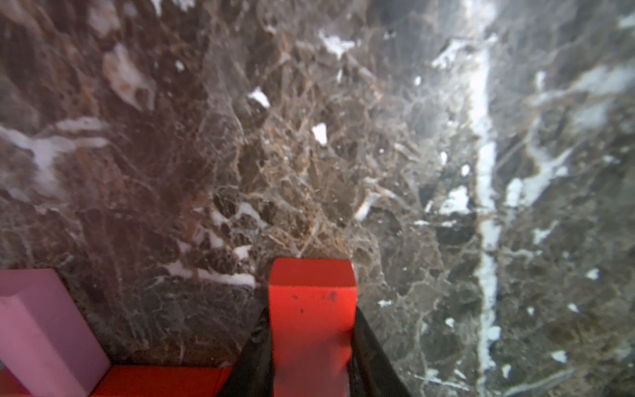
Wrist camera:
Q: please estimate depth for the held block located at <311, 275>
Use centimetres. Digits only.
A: 8.0
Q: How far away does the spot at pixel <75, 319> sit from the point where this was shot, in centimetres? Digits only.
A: 10.1
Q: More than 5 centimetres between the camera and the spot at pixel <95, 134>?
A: Yes.
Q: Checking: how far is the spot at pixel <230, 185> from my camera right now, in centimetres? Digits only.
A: 7.7
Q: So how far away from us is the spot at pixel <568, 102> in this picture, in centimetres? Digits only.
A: 6.3
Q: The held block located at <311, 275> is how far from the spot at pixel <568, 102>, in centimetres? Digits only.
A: 9.1
